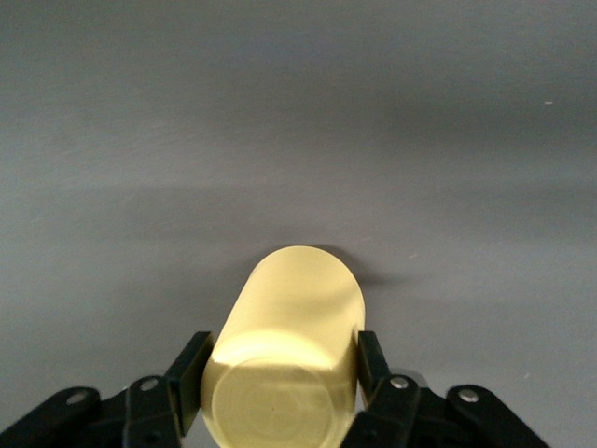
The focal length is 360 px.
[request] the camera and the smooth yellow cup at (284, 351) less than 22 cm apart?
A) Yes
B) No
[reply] A) Yes
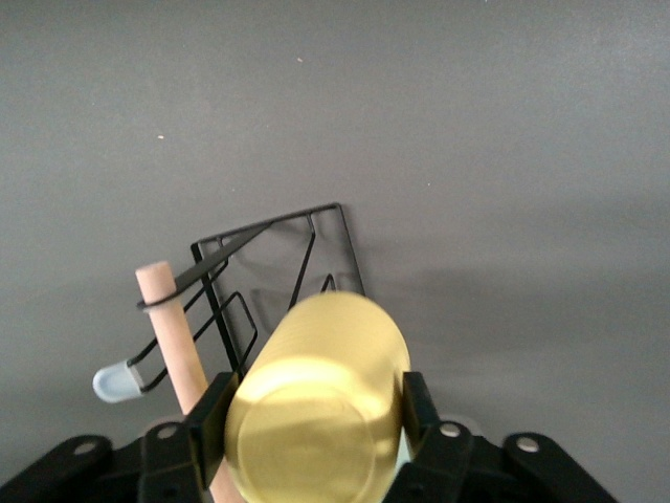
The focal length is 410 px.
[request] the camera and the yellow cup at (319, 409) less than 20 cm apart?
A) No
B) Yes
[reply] B) Yes
